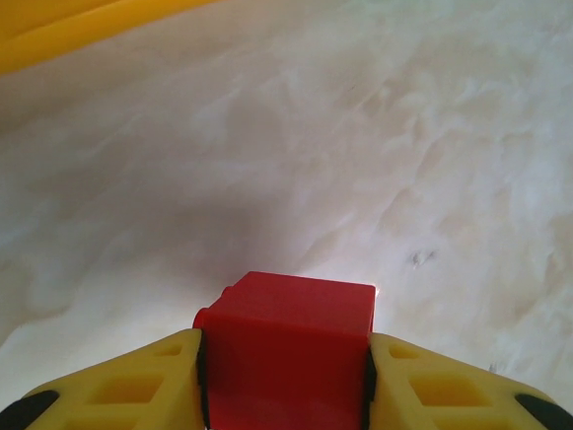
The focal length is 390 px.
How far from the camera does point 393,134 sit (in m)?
0.158

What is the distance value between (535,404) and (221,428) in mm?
62

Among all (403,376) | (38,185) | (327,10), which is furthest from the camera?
(327,10)

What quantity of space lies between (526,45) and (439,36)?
0.153 ft

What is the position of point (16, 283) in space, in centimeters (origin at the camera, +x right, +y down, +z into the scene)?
(-8.7, 2.2, 12.3)

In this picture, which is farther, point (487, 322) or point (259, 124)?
point (487, 322)

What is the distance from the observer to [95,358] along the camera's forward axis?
0.132m

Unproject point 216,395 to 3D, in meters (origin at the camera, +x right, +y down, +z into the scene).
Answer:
(-0.015, 0.040, 0.086)

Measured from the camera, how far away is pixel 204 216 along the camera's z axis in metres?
0.139

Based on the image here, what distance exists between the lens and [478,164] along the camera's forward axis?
172 millimetres

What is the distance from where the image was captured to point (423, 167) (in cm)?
16.3

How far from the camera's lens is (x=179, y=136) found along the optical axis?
133 millimetres

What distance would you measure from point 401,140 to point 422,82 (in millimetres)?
26

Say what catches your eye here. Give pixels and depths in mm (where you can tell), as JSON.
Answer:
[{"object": "orange wall", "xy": [92, 11]}, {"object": "red brick", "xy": [289, 326], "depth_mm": 81}]

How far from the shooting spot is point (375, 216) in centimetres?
15.9

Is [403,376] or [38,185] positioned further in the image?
[38,185]

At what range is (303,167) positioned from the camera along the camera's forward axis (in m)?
0.148

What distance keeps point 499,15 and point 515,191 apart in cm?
7.8
